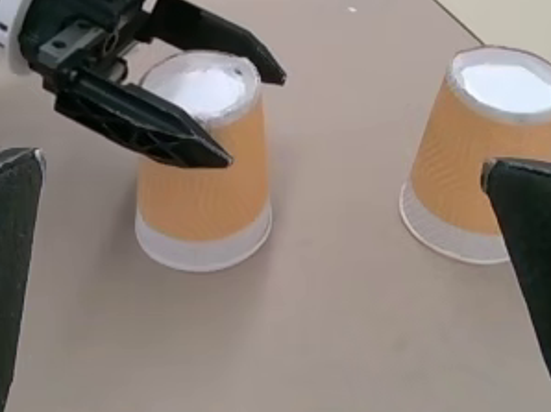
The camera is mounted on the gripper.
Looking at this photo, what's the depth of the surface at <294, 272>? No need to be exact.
approximately 353 mm
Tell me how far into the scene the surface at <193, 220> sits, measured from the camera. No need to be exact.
approximately 334 mm
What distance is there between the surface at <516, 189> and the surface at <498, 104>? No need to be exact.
approximately 236 mm
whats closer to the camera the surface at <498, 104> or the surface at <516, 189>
the surface at <516, 189>
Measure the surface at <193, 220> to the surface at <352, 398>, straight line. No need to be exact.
approximately 101 mm
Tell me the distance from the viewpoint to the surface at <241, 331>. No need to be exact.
approximately 327 mm
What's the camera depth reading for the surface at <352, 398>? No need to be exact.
approximately 308 mm
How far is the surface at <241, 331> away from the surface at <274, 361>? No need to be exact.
approximately 20 mm
